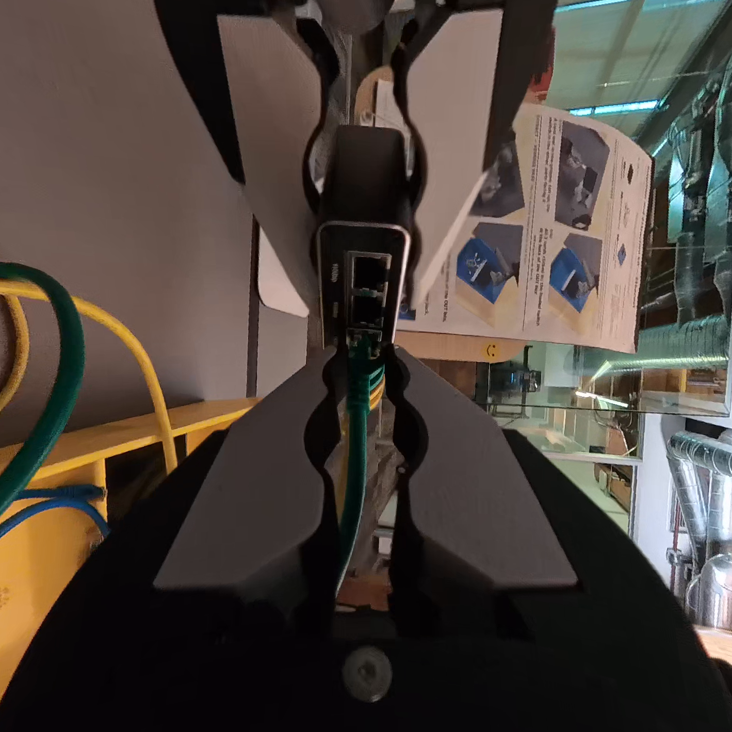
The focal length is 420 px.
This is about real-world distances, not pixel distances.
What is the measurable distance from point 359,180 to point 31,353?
10.35 inches

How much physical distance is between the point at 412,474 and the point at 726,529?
3.852m

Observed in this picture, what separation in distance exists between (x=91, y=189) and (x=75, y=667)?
35.0cm

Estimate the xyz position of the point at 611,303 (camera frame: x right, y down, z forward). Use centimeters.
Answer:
(33.3, -8.3, 56.1)

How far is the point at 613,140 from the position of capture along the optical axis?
0.547m

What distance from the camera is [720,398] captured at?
261.0 cm

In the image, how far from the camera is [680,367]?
157.78 inches

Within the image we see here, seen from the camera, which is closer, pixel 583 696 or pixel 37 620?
pixel 583 696

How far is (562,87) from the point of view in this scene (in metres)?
4.630

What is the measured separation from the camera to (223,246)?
469 millimetres

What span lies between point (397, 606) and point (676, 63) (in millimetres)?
5592

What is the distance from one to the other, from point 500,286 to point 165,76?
0.399 meters

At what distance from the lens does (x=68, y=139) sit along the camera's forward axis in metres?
0.297

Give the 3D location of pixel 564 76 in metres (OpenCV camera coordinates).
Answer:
(2.094, -3.012, 4.468)

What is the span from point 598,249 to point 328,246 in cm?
53.3

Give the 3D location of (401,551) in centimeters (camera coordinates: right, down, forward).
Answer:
(0.7, 3.5, 7.6)

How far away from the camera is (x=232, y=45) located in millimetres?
109

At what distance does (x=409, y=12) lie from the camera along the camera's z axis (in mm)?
3230

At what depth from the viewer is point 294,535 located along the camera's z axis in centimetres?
7.1
